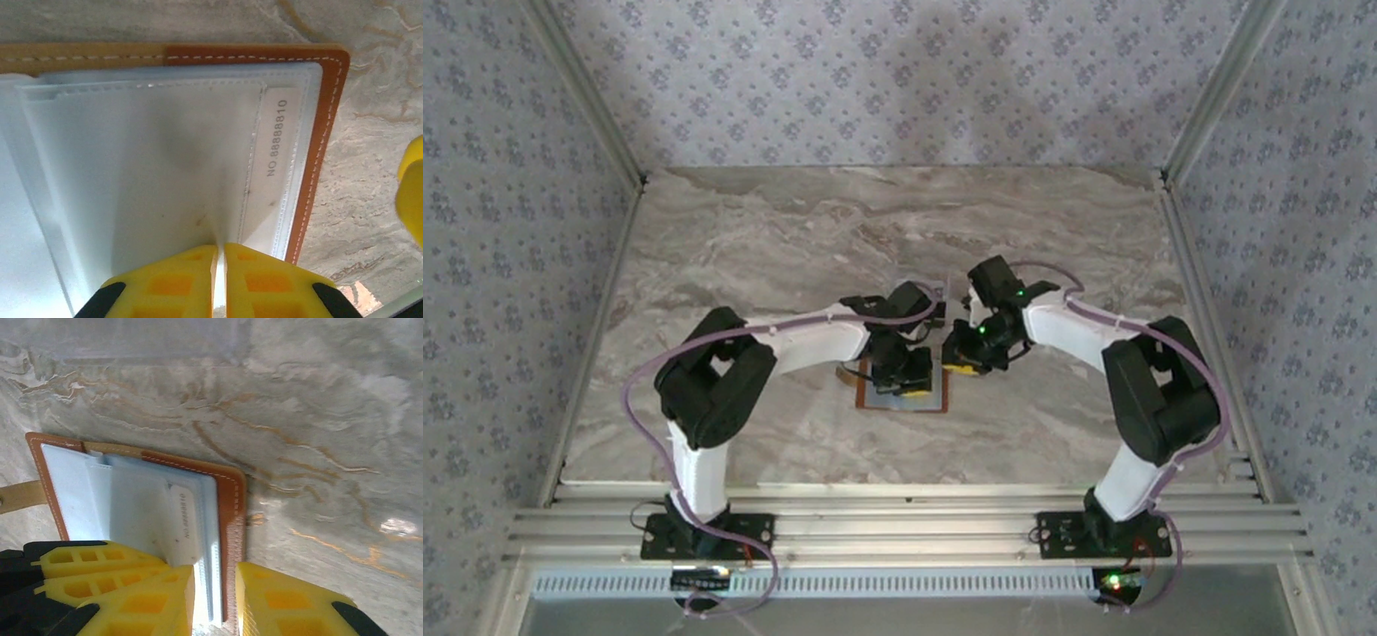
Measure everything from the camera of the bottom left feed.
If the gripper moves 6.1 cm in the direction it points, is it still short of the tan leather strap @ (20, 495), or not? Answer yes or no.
yes
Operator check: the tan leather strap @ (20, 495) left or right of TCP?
left
